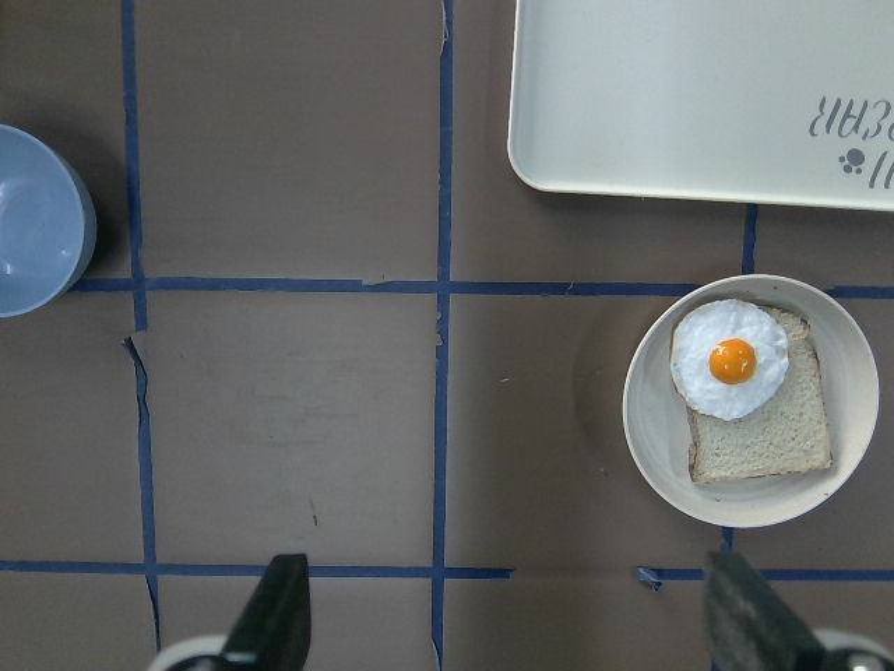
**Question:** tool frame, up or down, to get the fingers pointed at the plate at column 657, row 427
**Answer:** Down

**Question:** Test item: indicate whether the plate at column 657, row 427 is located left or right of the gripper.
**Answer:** Right

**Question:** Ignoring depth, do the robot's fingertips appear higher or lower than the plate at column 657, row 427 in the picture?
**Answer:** Lower

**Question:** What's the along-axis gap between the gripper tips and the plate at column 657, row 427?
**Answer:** Roughly 0.358 m

